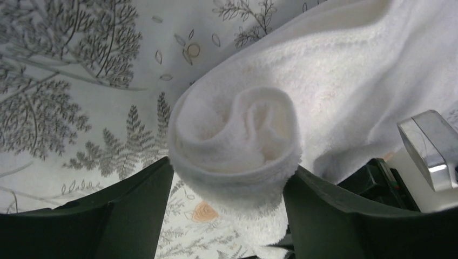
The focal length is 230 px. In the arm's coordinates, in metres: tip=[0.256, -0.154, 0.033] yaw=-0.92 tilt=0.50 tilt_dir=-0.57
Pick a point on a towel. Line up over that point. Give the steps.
Towel: at (302, 102)
Spot straight below the gripper: (226, 162)
Gap right in the picture ≈ 0.066 m
Gap up in the picture ≈ 0.020 m
Picture right, in the arm's axes = (cos(yaw), sin(yaw)) = (cos(-0.92), sin(-0.92)) = (0.606, -0.796)
Picture up, in the arm's axes = (-sin(yaw), cos(yaw)) = (0.796, 0.606)
Move = gap right × picture right + gap up × picture up = 0.066 × (0.606, -0.796) + 0.020 × (0.796, 0.606) = (0.056, -0.040) m
New position = tip + move = (0.256, -0.154) + (0.056, -0.040) = (0.312, -0.194) m
Length of the move = √(0.056² + (-0.040)²) = 0.069 m
Already lined up (within 0.02 m)? 0.069 ≥ 0.02, so no
